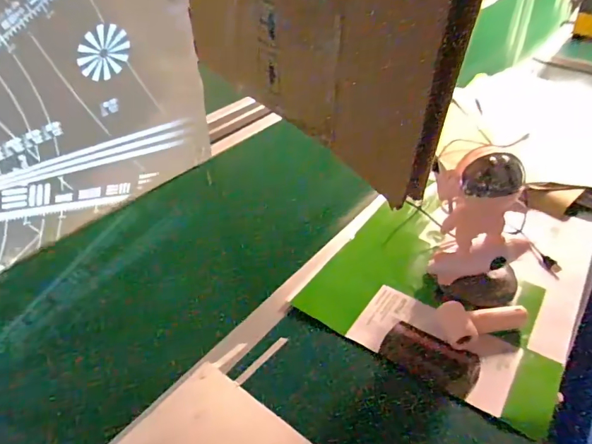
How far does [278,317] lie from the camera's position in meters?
0.62

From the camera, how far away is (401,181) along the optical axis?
19.87 inches

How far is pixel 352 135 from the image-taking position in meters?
0.56

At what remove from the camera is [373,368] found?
0.57 meters

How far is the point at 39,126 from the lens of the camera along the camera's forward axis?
68.8cm

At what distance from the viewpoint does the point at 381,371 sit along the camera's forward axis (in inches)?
22.24

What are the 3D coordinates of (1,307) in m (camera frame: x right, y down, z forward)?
(-0.508, 0.146, 0.740)

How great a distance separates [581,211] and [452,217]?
390 millimetres

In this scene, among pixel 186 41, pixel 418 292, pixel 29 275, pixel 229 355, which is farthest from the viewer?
pixel 186 41

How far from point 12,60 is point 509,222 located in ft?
2.80

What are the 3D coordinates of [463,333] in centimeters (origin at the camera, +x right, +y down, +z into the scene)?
(22.7, 15.1, 58.5)

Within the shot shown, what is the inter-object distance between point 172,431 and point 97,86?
0.57 m

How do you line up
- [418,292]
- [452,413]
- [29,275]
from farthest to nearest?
1. [29,275]
2. [418,292]
3. [452,413]

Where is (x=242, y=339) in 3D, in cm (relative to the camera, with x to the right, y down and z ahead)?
(-7.5, 16.4, 60.4)

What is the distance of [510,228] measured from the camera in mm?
780

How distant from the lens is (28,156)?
69.1 cm

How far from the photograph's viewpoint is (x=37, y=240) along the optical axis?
746 mm

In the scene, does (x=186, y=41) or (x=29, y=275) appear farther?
(x=186, y=41)

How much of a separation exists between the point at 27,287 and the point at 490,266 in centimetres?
78.4

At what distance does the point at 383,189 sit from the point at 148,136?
527 millimetres

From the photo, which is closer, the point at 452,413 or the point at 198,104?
the point at 452,413

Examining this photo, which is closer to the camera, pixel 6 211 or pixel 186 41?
pixel 6 211

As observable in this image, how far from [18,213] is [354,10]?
612 millimetres
